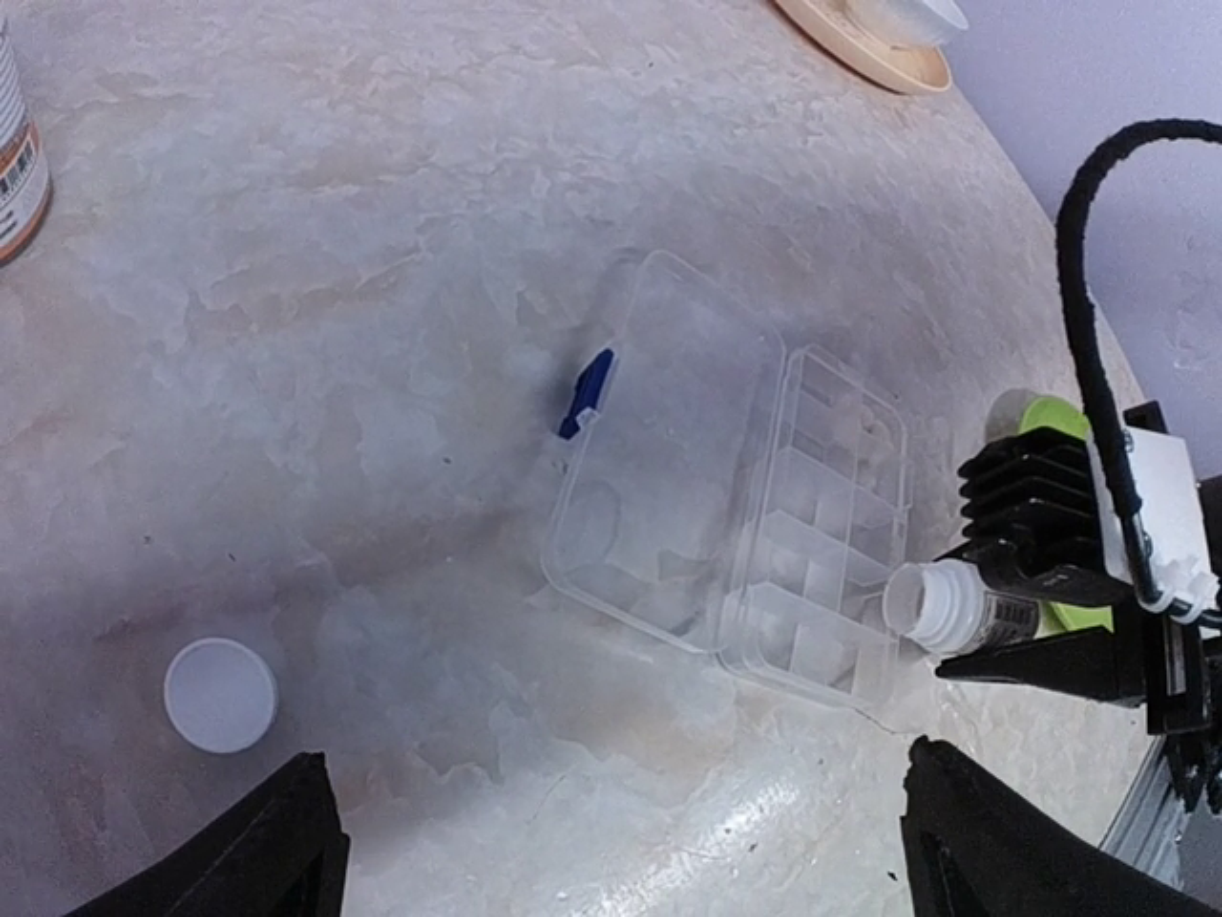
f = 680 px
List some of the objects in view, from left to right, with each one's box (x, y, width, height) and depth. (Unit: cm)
1. white bottle cap: [164, 638, 113, 117]; 13.6 cm
2. beige plate: [775, 0, 178, 94]; 39.8 cm
3. white bottle cap: [882, 560, 103, 93]; 19.9 cm
4. green plastic object: [1018, 395, 95, 235]; 33.0 cm

